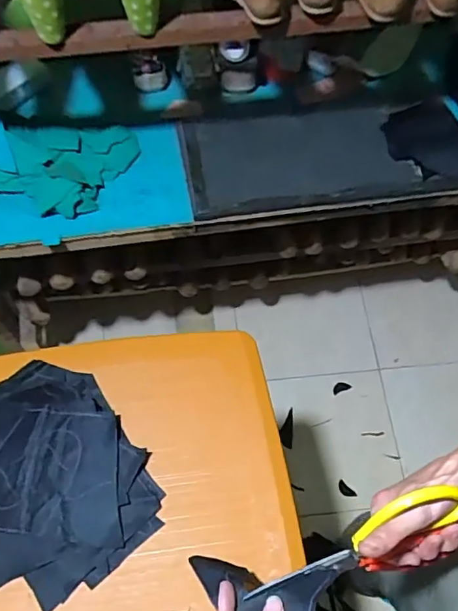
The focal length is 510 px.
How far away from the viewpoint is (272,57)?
1.11 meters

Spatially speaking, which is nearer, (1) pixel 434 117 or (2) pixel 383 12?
(2) pixel 383 12

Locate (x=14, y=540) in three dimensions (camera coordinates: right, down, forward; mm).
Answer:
(-263, 287, 578)

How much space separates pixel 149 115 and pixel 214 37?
328 mm

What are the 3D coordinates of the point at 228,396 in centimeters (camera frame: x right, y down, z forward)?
(-0.1, 13.0, 68.6)

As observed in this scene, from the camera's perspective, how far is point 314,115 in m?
1.13

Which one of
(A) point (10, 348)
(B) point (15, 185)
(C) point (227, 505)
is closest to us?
(C) point (227, 505)

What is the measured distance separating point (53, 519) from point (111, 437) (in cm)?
12.3

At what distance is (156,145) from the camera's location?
108.1cm

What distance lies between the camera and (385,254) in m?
1.44

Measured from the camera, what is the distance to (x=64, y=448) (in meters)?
0.63

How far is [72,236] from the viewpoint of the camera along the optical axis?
982 mm

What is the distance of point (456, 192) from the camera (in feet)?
3.50

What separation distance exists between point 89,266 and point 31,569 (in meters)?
0.78

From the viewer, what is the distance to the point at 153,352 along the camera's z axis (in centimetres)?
73.1

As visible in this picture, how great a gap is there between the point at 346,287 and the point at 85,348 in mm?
1110

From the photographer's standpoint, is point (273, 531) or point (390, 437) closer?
point (273, 531)

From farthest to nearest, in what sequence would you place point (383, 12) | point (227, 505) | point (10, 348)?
point (10, 348) → point (383, 12) → point (227, 505)

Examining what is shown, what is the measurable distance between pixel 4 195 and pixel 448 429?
4.082 feet

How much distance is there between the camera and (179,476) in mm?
631

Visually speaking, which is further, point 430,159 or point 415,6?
point 430,159

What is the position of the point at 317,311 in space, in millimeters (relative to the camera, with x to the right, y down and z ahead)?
(277, 35, 1609)

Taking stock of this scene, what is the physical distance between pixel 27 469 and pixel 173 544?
0.21m
